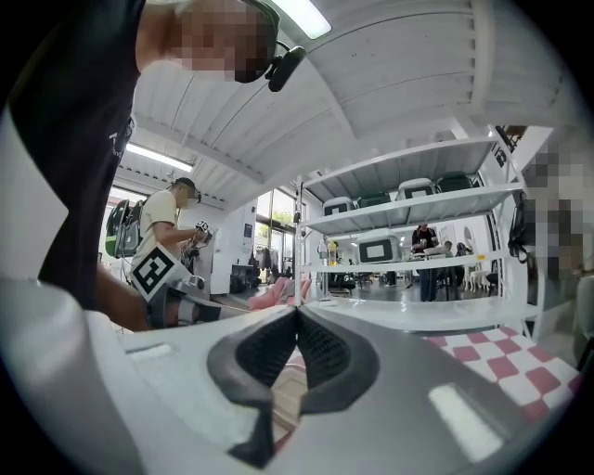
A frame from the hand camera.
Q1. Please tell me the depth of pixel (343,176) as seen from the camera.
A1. 1.40 m

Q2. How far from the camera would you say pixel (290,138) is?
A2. 2.12 m

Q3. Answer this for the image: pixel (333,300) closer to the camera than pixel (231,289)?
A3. yep

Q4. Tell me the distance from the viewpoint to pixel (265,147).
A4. 2.28 m

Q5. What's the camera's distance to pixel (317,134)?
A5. 2.03 m

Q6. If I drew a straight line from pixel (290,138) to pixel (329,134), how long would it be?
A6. 0.65 m

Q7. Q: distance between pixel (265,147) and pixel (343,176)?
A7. 1.71 m

